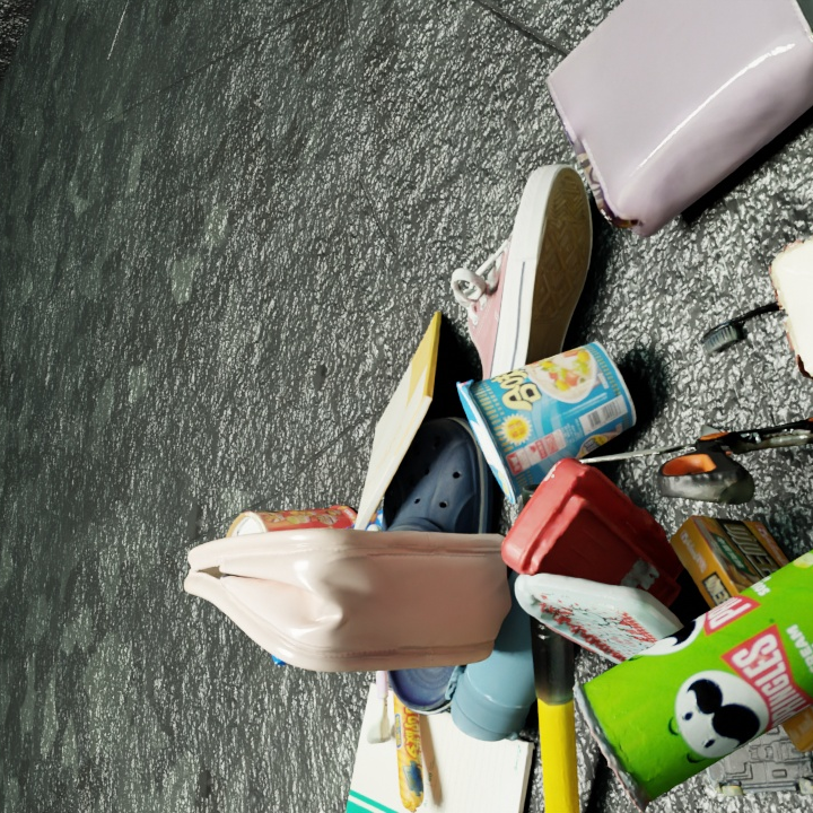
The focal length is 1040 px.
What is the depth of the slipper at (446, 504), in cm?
87.7
